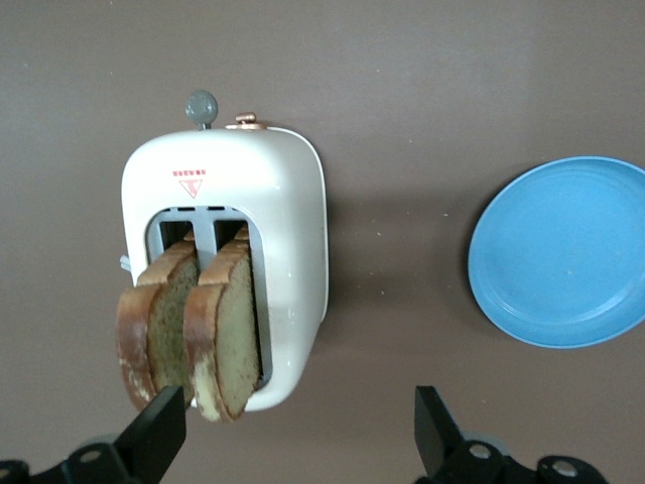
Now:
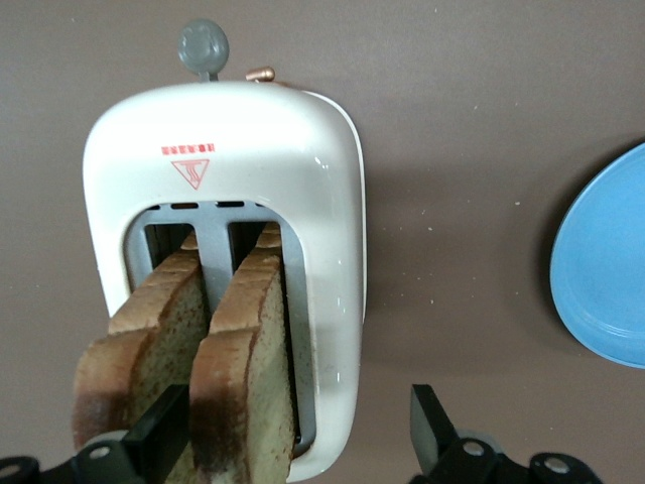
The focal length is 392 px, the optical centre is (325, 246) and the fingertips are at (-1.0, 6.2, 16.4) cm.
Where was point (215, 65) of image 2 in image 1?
[209, 118]
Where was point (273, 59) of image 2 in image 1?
[258, 103]
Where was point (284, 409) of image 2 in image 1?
[249, 349]
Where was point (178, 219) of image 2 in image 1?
[182, 218]
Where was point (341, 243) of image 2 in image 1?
[288, 235]
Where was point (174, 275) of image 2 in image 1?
[178, 254]
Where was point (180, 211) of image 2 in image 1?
[183, 212]
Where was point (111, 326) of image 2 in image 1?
[138, 281]
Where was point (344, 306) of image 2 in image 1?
[292, 279]
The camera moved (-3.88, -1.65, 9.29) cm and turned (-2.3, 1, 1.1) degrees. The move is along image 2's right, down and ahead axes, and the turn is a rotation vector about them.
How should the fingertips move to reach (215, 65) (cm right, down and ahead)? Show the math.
In image 1: (209, 118)
Lens distortion: small
With the camera's turn undone = (209, 118) rotated by (2.3, -1, -1.1) degrees = (197, 102)
Disparity in y = 102 − 65 = 37 px
Pixels from centre = 102 − 246 = -144 px
Depth = (focal length × move down − pixels from centre × move ahead) / disparity = (392 × (-1.65) − (-144) × 9.29) / 37 = (-646.8 − (-1337.76)) / 37 = 690.96 / 37 = 18.7 cm
Right of the camera = (x − centre x) × depth / focal length = (215 − 325) × 18.7 / 392 = -5.2 cm
Down from the camera = (y − centre y) × depth / focal length = (65 − 246) × 18.7 / 392 = -8.6 cm
From the fingertips = (right, down, depth) − fingertips = (-5.2, -8.6, 18.7) − (-1.0, 6.2, 16.4) = (-4.2, -14.8, 2.3) cm
Would closing now pinch that exact spot? no
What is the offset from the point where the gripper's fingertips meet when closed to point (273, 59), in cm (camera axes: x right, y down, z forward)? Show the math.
In image 1: (258, 103)
Lens distortion: small
With the camera's turn undone = (258, 103) rotated by (2.3, -1, -1.1) degrees = (247, 86)
Disparity in y = 86 − 59 = 27 px
Pixels from centre = 86 − 246 = -160 px
Depth = (focal length × move down − pixels from centre × move ahead) / disparity = (392 × (-1.65) − (-160) × 9.29) / 27 = (-646.8 − (-1486.4)) / 27 = 839.6 / 27 = 31.1 cm
Right of the camera = (x − centre x) × depth / focal length = (273 − 325) × 31.1 / 392 = -4.1 cm
Down from the camera = (y − centre y) × depth / focal length = (59 − 246) × 31.1 / 392 = -14.8 cm
From the fingertips = (right, down, depth) − fingertips = (-4.1, -14.8, 31.1) − (-1.0, 6.2, 16.4) = (-3.1, -21.0, 14.7) cm
Would closing now pinch that exact spot? no
